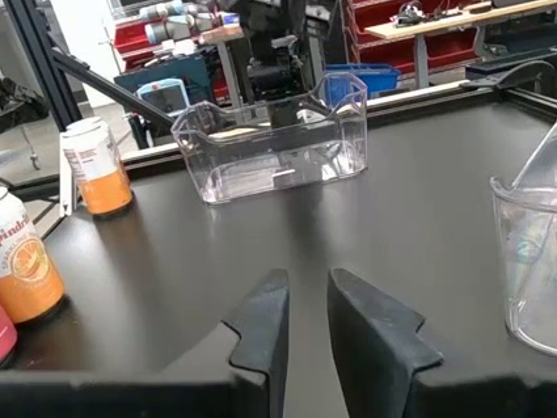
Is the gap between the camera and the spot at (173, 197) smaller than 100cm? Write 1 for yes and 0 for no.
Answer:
1
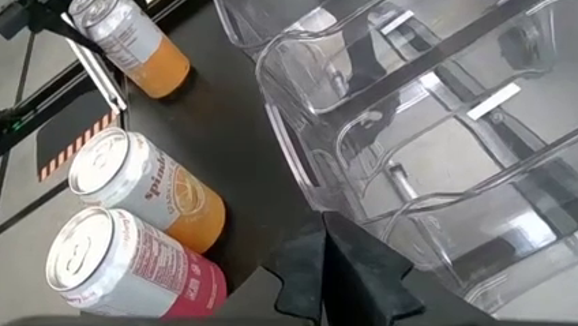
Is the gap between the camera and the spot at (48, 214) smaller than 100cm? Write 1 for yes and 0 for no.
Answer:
0
